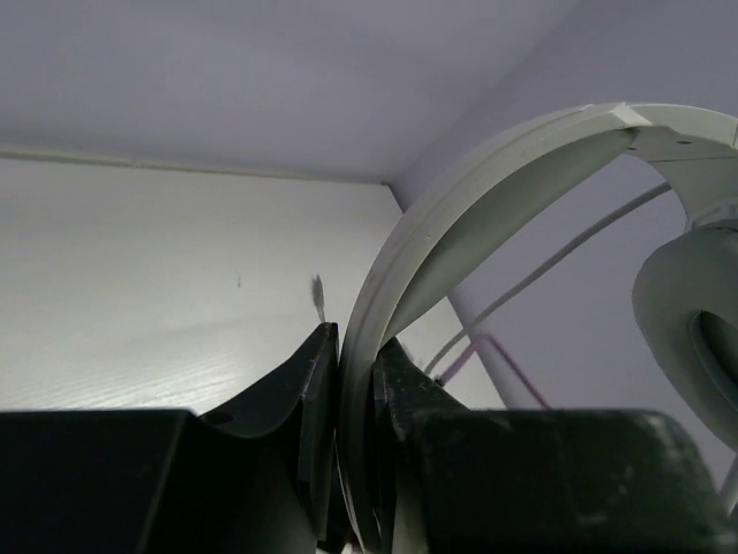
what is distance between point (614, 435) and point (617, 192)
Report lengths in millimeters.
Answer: 792 mm
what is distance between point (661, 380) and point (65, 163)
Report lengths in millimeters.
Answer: 894 mm
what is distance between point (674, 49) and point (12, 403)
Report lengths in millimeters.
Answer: 909 mm
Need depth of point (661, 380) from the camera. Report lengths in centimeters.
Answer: 70.0 cm
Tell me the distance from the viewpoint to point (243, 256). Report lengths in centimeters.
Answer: 64.9 cm
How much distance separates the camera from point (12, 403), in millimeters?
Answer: 399 mm
